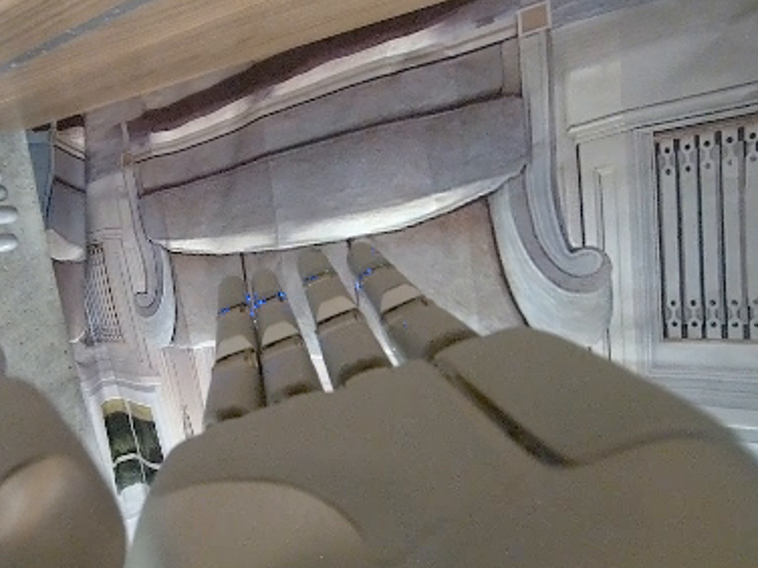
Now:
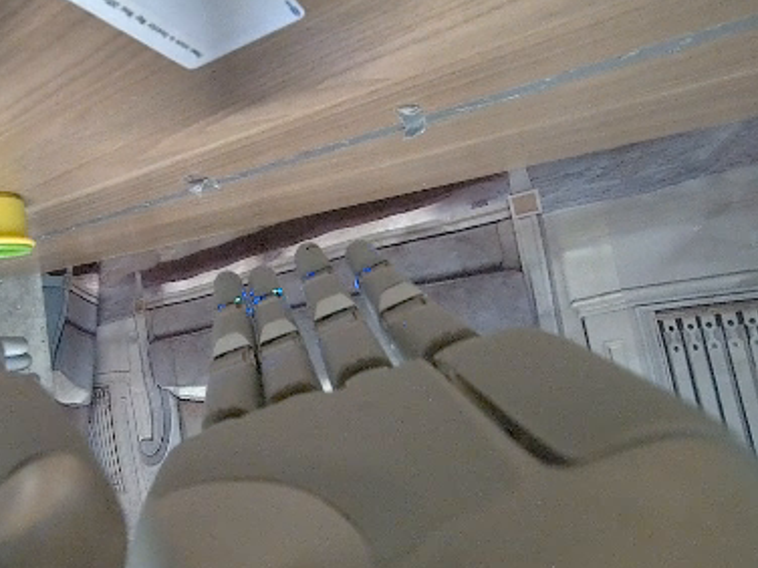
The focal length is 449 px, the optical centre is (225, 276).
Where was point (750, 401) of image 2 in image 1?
[731, 223]
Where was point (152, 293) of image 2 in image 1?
[139, 144]
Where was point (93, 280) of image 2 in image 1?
[79, 134]
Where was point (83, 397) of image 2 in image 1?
[77, 254]
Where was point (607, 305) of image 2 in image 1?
[605, 129]
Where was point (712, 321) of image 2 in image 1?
[711, 139]
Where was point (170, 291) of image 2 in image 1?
[158, 141]
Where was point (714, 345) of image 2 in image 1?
[708, 165]
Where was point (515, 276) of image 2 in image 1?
[513, 103]
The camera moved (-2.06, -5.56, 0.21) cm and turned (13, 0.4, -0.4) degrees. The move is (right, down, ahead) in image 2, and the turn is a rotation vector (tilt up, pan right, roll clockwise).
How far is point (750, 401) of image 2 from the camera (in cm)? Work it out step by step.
Same point in image 1: (731, 223)
Lens distortion: small, but non-square pixels can throw off triangulation
Estimated depth: about 40.7 cm
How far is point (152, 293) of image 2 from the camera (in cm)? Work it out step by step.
Same point in image 1: (139, 144)
Lens distortion: small, but non-square pixels can throw off triangulation
Estimated depth: about 76.5 cm
